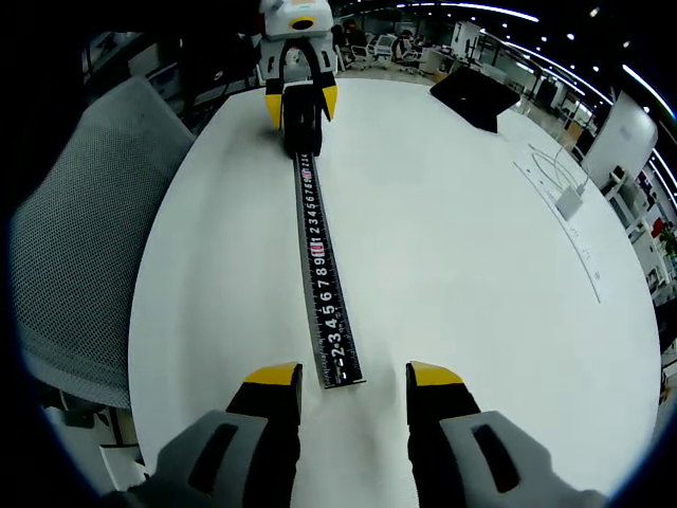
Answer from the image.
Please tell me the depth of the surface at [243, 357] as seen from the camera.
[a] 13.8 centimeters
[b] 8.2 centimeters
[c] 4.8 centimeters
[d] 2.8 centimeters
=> [a] 13.8 centimeters
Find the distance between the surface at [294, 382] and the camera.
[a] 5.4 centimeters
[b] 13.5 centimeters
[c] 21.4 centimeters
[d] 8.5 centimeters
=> [d] 8.5 centimeters
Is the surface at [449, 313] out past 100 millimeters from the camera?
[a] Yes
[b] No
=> [a] Yes
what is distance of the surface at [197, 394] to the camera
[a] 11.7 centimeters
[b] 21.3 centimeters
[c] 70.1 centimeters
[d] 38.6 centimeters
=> [a] 11.7 centimeters
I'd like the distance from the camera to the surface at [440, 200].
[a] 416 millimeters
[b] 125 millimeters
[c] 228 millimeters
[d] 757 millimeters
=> [c] 228 millimeters
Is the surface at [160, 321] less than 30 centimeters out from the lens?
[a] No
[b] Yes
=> [b] Yes
